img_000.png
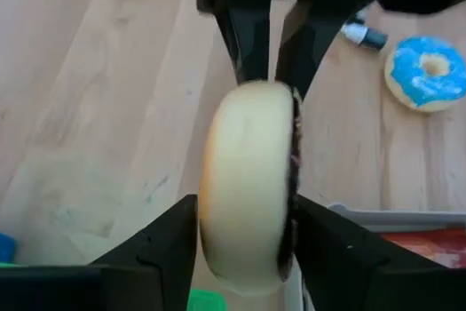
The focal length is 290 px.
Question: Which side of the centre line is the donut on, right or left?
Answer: right

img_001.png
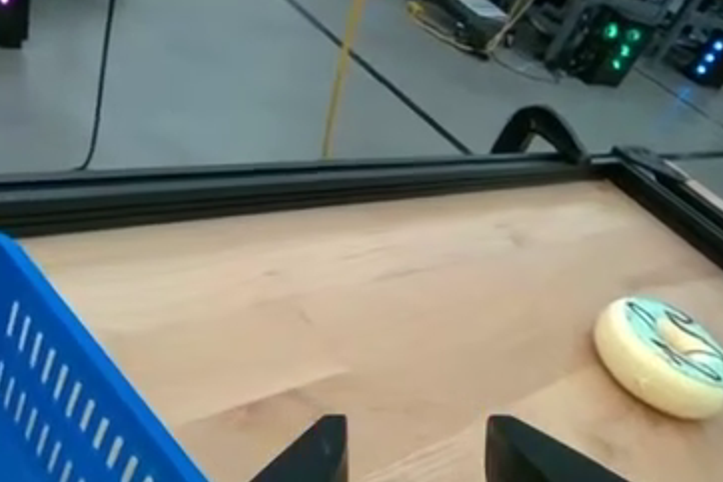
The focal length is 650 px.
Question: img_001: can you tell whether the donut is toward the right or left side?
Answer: right

